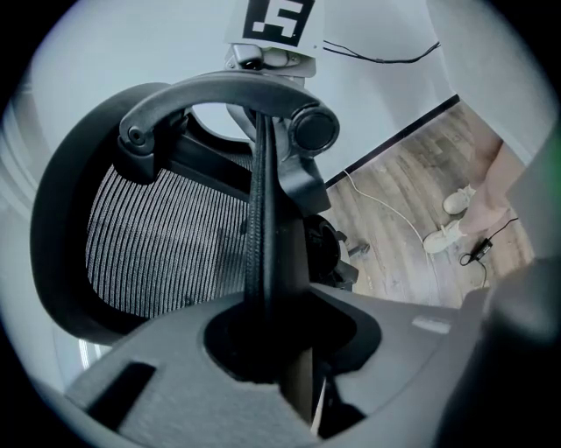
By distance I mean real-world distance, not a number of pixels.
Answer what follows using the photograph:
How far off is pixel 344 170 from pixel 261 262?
1212 millimetres

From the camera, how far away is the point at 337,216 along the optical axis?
1.12 meters

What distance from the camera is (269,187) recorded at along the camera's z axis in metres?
0.09

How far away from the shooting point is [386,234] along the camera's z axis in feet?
2.55

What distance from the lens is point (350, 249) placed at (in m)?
0.97

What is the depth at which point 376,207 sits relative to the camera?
86.1cm

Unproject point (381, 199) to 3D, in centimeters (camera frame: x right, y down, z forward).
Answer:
(73.0, -17.2, 83.5)

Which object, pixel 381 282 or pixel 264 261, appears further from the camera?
pixel 381 282

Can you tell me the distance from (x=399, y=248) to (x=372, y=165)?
0.67m

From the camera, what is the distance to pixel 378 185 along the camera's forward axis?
2.839 ft

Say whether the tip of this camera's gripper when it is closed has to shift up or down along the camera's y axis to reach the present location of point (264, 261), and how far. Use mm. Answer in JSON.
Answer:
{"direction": "up", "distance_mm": 31}

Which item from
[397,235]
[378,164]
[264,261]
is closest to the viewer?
[264,261]

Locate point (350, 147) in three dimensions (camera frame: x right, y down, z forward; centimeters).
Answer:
(50.5, -56.8, 84.7)

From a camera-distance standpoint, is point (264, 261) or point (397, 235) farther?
point (397, 235)

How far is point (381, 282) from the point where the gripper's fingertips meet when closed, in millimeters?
975

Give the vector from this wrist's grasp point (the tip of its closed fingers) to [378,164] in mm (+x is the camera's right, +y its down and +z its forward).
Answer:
(760, -530, 765)

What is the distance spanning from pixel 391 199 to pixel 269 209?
105.8 cm

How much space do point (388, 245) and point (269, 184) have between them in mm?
1000

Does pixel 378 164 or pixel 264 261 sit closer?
pixel 264 261

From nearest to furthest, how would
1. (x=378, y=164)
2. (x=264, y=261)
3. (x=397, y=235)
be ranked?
(x=264, y=261) < (x=397, y=235) < (x=378, y=164)

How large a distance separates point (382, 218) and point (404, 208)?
0.17 m

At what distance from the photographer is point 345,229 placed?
1.03 meters

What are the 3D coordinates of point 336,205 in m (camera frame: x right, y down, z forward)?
(0.489, -0.165, 1.152)

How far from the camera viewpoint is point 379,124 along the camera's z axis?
66.6 centimetres

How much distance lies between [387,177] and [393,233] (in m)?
0.42

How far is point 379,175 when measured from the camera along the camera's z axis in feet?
2.84
